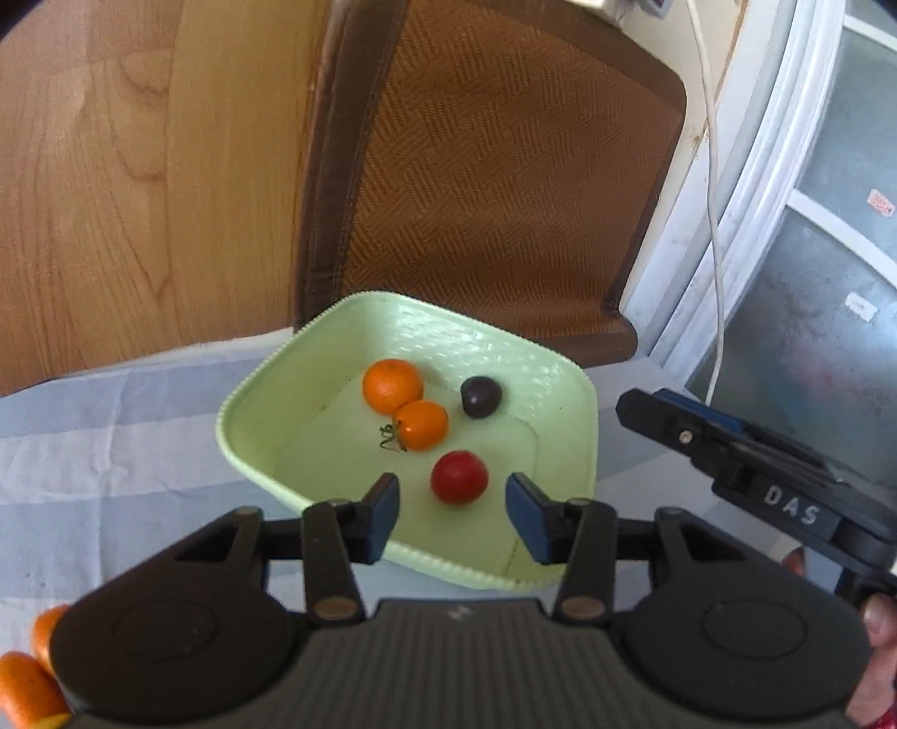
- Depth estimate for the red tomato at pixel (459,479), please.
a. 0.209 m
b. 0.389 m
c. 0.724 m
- a
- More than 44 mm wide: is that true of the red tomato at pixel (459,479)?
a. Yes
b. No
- b
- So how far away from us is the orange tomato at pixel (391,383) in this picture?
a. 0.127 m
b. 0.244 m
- b
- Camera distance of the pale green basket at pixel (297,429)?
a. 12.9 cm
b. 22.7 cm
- b
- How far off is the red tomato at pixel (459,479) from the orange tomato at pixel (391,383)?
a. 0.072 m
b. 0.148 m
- a
